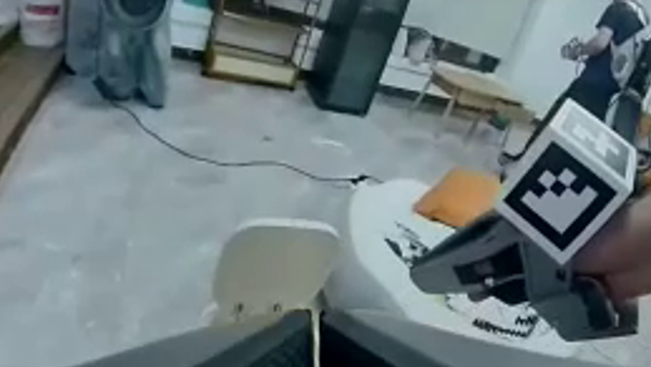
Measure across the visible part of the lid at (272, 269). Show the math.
Actual size ≈ 19.4 cm
Opposite edges: (216, 273), (336, 265)
Size in the image = √((336 - 216)² + (273 - 265)²) = 120 px
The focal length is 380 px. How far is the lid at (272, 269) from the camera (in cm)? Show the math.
Distance from the camera = focal length × actual size / size in the image = 380 × 19.4 / 120 = 61.4 cm
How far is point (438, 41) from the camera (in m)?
3.62
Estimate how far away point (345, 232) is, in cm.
120.9
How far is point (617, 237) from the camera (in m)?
0.20
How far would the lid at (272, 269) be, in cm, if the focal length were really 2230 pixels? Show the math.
Distance from the camera = focal length × actual size / size in the image = 2230 × 19.4 / 120 = 360.5 cm
